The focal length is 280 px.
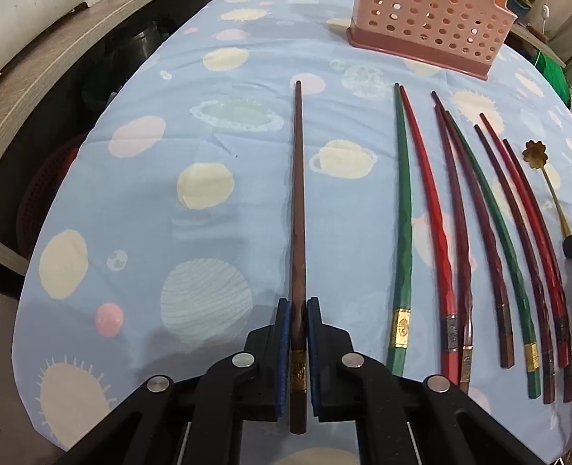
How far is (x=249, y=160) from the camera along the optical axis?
0.562ft

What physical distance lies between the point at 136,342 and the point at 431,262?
0.552 ft

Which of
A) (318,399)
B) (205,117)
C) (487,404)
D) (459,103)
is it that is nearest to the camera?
(318,399)

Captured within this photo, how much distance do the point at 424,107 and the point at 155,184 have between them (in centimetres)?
22.3

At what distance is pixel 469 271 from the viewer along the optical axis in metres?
0.137

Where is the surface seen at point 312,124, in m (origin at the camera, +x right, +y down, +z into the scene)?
(0.018, -0.077, 0.187)

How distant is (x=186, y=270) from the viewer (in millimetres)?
140

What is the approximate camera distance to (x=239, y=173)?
6.57 inches

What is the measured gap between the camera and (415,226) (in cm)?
15.4

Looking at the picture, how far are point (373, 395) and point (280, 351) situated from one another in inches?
1.35

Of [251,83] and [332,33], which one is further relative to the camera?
[332,33]

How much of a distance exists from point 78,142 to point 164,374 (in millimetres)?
533

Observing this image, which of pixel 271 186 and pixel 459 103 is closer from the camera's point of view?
pixel 271 186

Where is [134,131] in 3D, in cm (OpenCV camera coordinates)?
(-12.0, -7.9, 18.5)

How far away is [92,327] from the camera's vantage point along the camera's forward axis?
0.402ft

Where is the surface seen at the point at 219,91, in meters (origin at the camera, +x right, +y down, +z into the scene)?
(-0.056, -0.115, 0.204)

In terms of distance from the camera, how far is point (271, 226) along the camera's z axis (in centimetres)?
15.2

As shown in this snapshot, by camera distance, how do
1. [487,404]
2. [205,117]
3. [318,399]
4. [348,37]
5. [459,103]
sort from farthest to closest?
[348,37] > [459,103] > [205,117] > [487,404] > [318,399]

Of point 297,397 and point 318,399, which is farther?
point 297,397

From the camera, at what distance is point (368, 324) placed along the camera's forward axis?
0.424ft

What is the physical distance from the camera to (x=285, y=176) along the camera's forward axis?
6.54 inches

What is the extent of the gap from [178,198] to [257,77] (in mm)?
131

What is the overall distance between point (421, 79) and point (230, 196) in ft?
0.733
